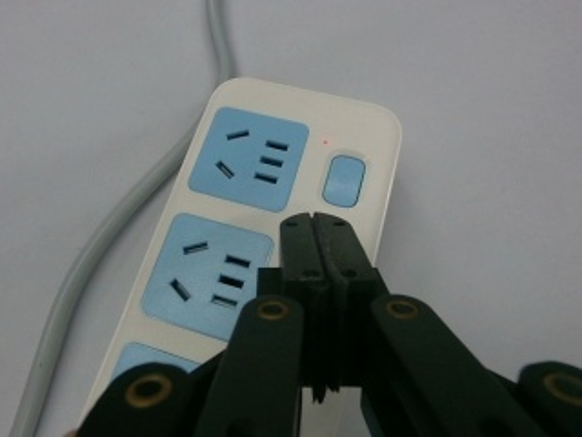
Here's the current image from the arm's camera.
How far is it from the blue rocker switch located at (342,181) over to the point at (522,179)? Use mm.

82 millimeters

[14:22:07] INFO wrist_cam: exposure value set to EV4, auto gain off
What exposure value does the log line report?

EV4

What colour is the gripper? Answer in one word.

Black

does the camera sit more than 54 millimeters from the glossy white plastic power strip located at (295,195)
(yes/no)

Yes

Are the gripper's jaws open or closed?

The gripper's jaws are closed together.

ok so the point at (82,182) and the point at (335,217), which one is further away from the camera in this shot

The point at (82,182)

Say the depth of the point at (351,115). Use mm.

139 millimeters

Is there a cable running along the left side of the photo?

Yes, a cable runs along the left side.

